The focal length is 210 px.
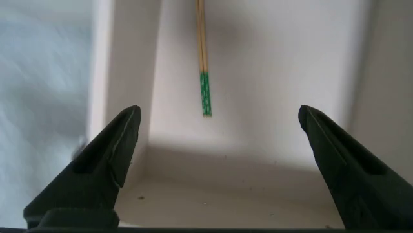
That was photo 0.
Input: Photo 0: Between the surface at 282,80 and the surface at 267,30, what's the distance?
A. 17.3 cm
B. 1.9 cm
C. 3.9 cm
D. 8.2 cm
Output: D
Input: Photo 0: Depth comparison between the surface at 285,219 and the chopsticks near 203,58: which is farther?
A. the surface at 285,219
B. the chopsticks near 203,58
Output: B
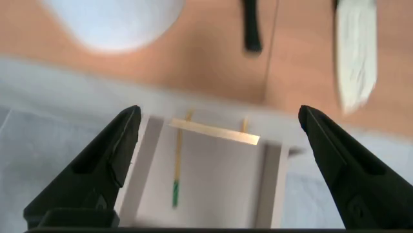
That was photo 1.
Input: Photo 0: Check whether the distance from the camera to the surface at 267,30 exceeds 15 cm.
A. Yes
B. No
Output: A
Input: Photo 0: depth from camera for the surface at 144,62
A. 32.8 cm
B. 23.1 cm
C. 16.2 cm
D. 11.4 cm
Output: A
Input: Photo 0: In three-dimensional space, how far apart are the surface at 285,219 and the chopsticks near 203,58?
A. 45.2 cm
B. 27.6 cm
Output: B
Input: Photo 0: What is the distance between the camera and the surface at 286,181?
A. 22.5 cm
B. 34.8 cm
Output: B
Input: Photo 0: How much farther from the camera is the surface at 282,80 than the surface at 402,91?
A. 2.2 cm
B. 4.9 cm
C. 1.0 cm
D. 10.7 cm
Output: D
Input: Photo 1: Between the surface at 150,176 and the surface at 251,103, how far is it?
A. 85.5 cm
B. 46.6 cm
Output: B
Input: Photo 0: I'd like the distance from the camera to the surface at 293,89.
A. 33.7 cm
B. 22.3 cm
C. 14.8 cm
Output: A
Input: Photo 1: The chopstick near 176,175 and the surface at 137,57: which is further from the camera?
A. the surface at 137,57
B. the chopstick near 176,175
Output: B
